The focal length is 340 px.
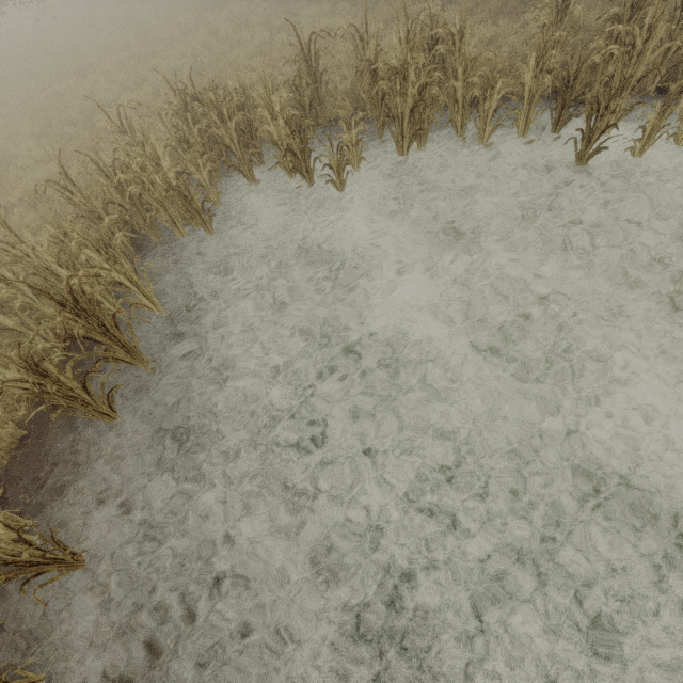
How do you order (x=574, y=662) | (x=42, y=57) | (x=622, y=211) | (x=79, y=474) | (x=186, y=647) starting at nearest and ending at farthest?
(x=574, y=662) < (x=186, y=647) < (x=79, y=474) < (x=622, y=211) < (x=42, y=57)

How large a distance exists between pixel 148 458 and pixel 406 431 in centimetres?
332

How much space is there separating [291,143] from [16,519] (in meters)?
6.94

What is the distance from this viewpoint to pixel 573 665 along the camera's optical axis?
2.84 m

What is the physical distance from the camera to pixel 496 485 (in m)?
3.68

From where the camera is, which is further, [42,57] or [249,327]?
[42,57]

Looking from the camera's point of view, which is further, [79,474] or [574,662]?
[79,474]

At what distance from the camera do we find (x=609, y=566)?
10.4ft

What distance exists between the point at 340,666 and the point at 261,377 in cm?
321

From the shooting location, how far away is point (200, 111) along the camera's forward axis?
22.6 feet

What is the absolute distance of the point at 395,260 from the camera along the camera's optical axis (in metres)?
5.70

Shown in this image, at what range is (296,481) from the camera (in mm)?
3992

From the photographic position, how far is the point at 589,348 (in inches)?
171

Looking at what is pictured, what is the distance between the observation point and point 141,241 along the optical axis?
23.6 ft

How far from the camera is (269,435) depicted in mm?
4363

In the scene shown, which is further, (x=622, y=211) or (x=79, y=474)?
(x=622, y=211)

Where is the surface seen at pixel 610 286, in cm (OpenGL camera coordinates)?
(376, 77, -476)

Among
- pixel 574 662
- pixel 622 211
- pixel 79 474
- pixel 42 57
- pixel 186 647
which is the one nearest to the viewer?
pixel 574 662

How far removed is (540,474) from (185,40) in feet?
63.0

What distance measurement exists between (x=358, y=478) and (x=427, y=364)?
1.73 meters

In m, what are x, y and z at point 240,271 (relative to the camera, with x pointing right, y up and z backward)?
(-1.83, 1.27, -6.19)

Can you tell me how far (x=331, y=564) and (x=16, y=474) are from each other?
4429 mm
